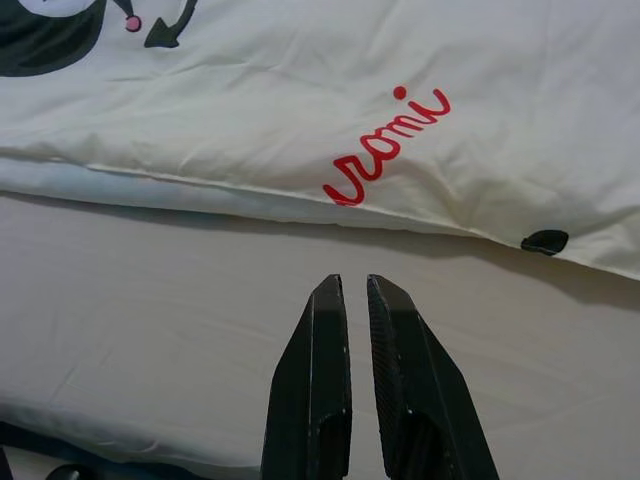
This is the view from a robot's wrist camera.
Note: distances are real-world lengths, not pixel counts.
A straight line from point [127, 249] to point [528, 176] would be 8.4 in long.
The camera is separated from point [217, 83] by 9.3 in.
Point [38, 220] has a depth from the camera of 9.4 in.
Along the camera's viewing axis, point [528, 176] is 7.6 in out.
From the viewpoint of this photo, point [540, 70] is 8.2 in away.
